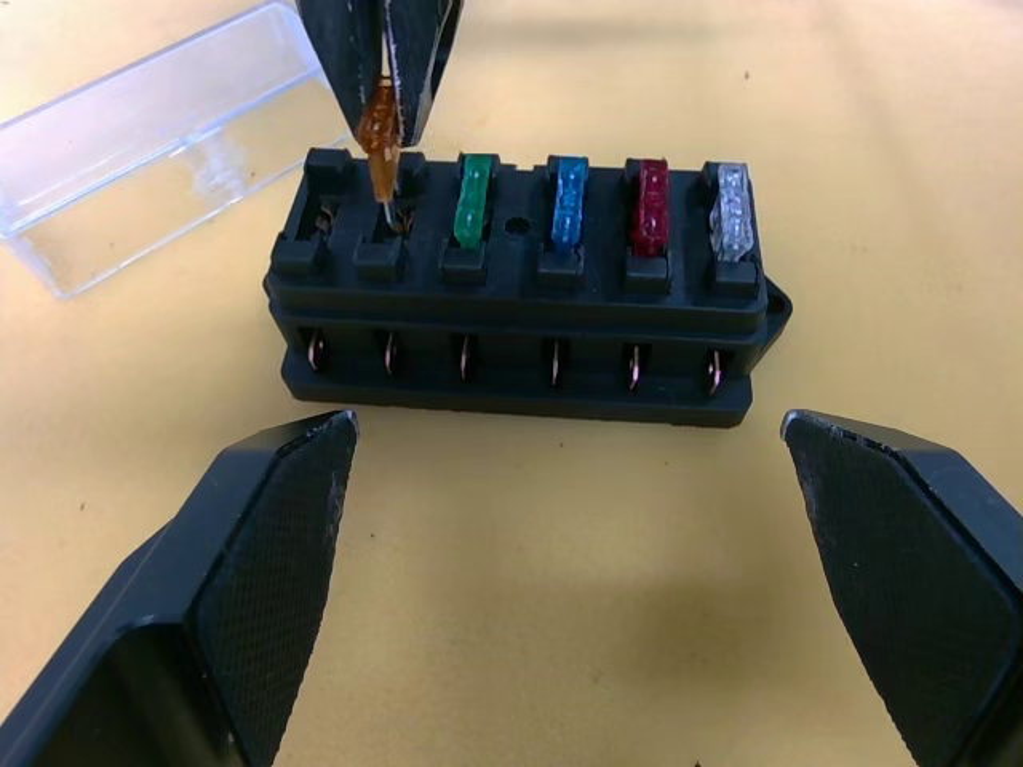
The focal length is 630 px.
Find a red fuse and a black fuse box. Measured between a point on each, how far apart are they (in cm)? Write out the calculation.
Red fuse: pixel (651, 200), depth ~ 11.0 cm
Black fuse box: pixel (509, 323), depth ~ 11.4 cm
Difference across the image ~ 3.3 cm
Depth difference = 11.4 - 11.0 = 0.4 cm
Distance = sqrt(difference across the image**2 + depth difference**2) = sqrt(3.3**2 + 0.4**2) = 3.3 cm
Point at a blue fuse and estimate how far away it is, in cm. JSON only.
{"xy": [573, 168], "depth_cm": 11.5}
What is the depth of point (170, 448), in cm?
12.8
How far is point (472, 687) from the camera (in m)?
0.103
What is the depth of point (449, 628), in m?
0.108
